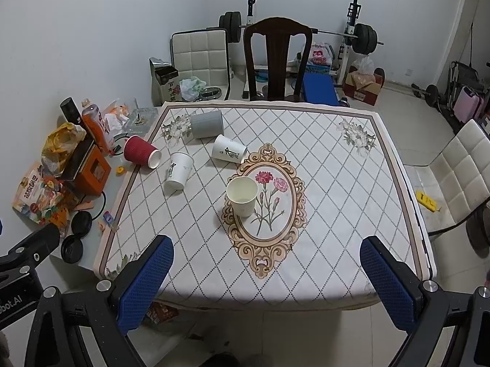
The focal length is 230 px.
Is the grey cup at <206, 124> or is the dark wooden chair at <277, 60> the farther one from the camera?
The dark wooden chair.
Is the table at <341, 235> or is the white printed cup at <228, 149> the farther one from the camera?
The white printed cup.
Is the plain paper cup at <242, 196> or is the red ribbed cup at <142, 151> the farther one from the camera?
The red ribbed cup.
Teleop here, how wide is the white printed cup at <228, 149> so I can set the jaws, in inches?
2.5 in.
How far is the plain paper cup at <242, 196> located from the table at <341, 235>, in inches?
10.3 in.
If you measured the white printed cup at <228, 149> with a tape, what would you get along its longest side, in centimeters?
10.0 cm.
